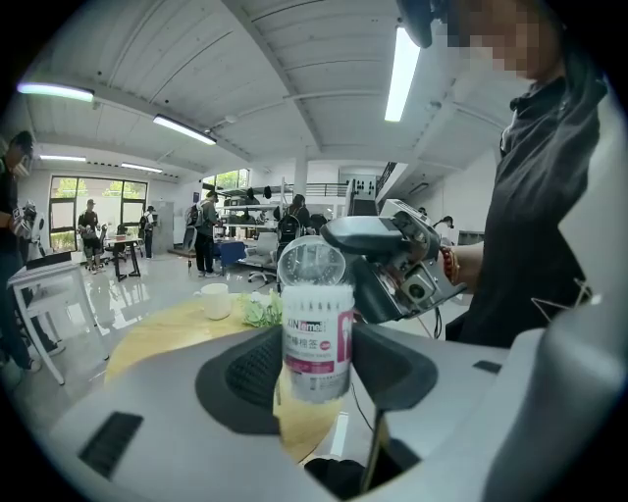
the surface at x=218, y=295 camera range: 0.38 m.
measured distance the surface at x=284, y=126 to the surface at x=218, y=295: 3.09 m.
nearer to lens (the surface at x=244, y=191 / the surface at x=245, y=129): The surface at x=245, y=129.
the surface at x=384, y=122 to the surface at x=298, y=172 straight line: 1.99 m.
depth to the surface at x=298, y=172: 3.10 m.
